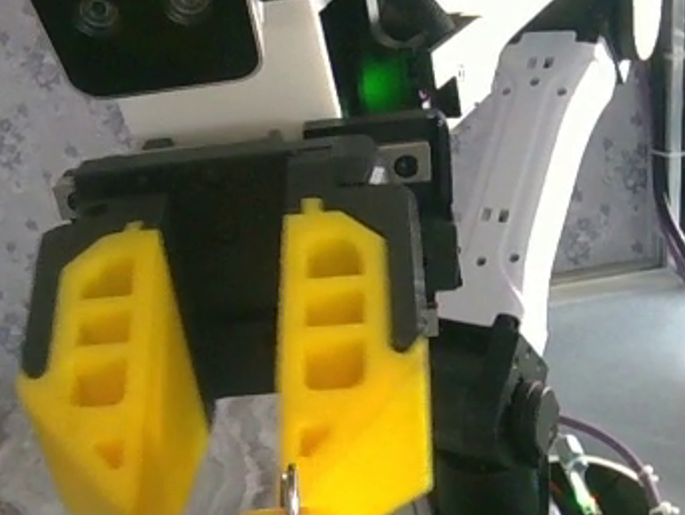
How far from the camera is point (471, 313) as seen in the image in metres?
0.442

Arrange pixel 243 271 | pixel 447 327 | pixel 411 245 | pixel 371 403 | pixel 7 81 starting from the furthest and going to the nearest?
1. pixel 7 81
2. pixel 447 327
3. pixel 243 271
4. pixel 411 245
5. pixel 371 403

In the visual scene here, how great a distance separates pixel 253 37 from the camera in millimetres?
159

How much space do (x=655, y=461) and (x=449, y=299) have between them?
0.211m

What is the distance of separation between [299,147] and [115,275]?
51 mm

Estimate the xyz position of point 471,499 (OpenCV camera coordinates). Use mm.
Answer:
(74, 140, 459)

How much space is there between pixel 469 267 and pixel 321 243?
304 mm

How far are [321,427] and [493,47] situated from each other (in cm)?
26.5

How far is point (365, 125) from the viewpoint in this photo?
19.4cm

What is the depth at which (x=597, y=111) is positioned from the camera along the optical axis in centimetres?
48.3

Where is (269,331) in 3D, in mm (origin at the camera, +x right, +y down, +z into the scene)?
(-19, 19, 197)

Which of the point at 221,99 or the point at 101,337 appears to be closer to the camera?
the point at 101,337

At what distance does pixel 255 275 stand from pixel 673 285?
645 mm

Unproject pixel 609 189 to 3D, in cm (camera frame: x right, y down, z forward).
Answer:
(25.3, -6.5, 76.9)

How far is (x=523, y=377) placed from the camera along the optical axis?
434 mm

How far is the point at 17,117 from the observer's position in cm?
69.9

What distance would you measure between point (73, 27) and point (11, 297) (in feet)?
2.248

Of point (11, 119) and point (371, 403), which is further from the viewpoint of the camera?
point (11, 119)

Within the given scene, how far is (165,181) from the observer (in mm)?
177

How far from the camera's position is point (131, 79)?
16.3 centimetres

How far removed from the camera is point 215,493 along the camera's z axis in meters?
0.571

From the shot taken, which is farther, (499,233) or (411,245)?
(499,233)

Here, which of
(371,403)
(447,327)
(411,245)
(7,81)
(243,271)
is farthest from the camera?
(7,81)
